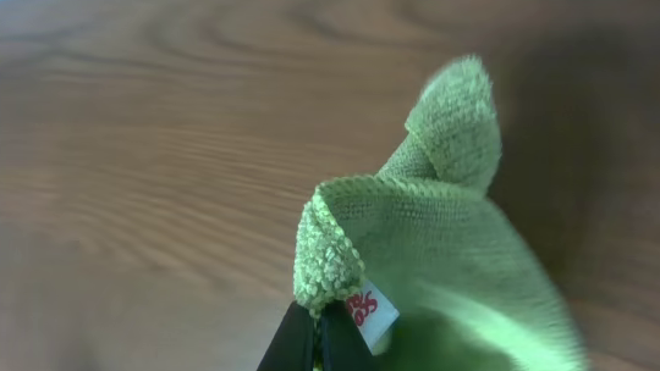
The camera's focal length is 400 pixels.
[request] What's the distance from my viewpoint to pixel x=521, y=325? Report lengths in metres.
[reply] Approx. 0.218 metres.
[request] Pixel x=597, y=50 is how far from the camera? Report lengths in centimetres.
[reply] Approx. 24.2 centimetres.
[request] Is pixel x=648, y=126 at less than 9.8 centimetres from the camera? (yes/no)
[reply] No.
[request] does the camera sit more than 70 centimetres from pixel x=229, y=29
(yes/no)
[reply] No.
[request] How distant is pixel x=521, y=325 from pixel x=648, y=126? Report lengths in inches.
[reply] Approx. 5.1 inches.
